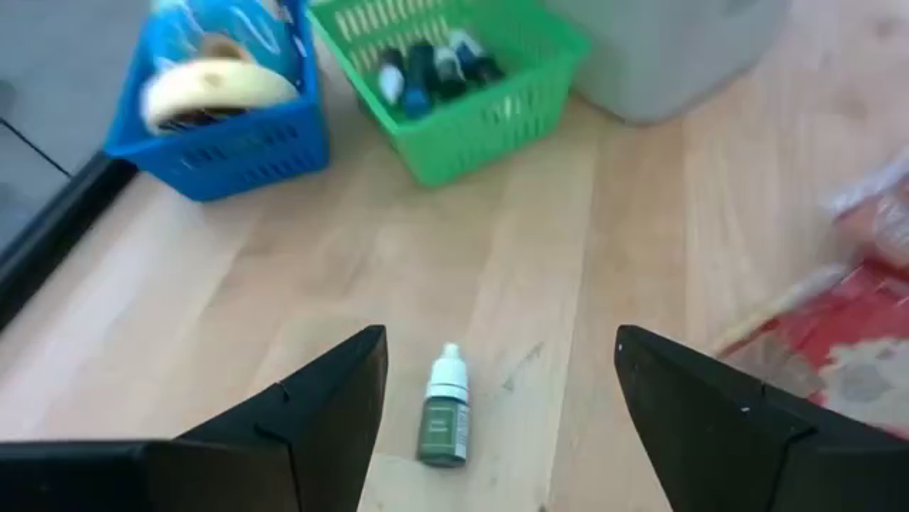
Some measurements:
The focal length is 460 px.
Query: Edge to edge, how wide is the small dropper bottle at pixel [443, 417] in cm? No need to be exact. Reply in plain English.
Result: Looks like 2 cm.
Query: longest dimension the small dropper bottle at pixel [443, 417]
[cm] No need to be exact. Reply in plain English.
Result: 5 cm.
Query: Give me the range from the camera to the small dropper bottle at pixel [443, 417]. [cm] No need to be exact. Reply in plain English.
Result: It's 18 cm away.
